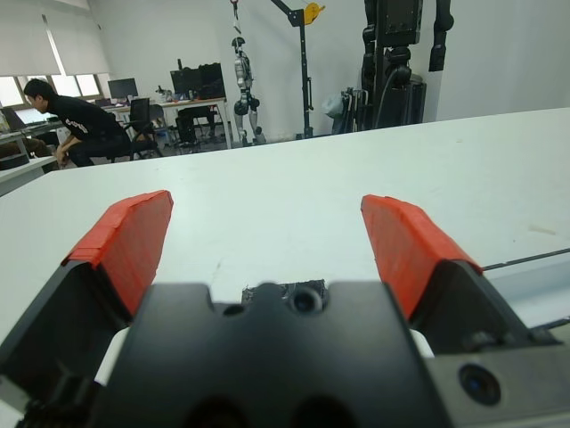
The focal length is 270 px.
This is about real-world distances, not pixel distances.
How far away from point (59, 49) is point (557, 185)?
195.42 inches

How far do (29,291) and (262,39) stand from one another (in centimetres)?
373.8

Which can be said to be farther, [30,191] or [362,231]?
[30,191]

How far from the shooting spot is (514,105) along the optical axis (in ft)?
6.64

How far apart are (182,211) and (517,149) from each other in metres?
0.55

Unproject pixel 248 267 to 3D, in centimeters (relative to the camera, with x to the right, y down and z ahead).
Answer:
(-1.8, 3.8, 23.7)

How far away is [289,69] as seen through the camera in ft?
10.91

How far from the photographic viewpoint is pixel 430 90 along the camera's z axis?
2167 millimetres

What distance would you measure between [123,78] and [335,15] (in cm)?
319.2

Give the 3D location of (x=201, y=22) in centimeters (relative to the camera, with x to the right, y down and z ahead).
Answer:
(-89.5, -272.5, 360.1)

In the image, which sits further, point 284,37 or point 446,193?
point 284,37

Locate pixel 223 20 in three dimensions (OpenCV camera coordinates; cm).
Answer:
(-49.3, -224.8, 293.4)

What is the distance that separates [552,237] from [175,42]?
4.65 m

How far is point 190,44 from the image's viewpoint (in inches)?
147.53

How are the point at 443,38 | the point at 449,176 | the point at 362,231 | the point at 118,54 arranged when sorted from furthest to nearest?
the point at 118,54 → the point at 443,38 → the point at 449,176 → the point at 362,231

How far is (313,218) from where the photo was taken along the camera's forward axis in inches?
12.03

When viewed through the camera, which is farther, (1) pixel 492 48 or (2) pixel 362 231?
(1) pixel 492 48

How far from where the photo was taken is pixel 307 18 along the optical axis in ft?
8.59

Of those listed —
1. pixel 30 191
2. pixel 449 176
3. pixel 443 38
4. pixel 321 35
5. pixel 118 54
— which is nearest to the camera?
pixel 449 176

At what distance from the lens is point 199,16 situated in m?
3.57

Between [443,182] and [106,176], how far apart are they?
62.6 centimetres

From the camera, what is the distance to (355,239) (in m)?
0.26

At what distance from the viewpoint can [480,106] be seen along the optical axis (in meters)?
2.08
